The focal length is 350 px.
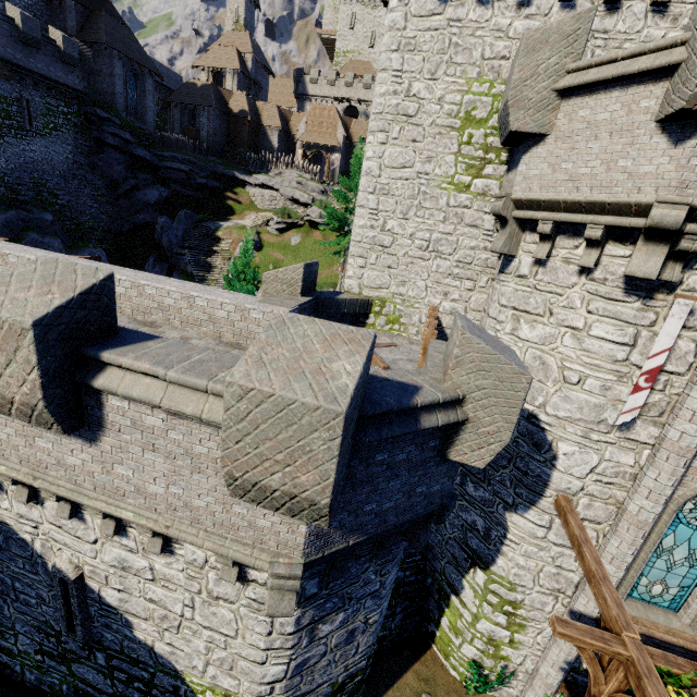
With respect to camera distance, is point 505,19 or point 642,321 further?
point 505,19

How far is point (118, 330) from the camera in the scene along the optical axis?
222 inches

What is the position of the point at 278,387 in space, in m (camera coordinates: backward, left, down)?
(-3.61, 0.73, 0.40)

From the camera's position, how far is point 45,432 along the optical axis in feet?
18.2

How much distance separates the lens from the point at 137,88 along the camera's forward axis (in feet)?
118

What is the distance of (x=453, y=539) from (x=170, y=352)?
10389mm

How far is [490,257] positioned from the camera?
34.4 feet

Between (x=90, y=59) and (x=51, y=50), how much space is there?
10.4 ft

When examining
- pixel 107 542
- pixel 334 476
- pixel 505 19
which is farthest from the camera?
pixel 505 19

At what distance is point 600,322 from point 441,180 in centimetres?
583

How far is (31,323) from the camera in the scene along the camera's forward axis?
4254mm

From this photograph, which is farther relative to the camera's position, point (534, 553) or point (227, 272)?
point (227, 272)

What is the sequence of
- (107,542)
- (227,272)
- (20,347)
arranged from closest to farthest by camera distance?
1. (20,347)
2. (107,542)
3. (227,272)

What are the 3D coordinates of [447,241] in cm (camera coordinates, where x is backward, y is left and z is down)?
(-1066, -301, -328)

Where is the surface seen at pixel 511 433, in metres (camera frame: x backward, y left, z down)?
(-5.60, -2.62, 1.37)

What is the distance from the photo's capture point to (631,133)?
6.44 m

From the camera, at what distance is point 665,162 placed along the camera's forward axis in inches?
238

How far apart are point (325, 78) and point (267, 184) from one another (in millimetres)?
29745

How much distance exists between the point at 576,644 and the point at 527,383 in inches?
165

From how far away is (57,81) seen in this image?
28.6 meters

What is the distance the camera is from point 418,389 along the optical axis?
539cm

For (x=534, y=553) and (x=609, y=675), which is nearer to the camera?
(x=609, y=675)

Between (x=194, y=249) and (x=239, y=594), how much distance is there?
3405 centimetres
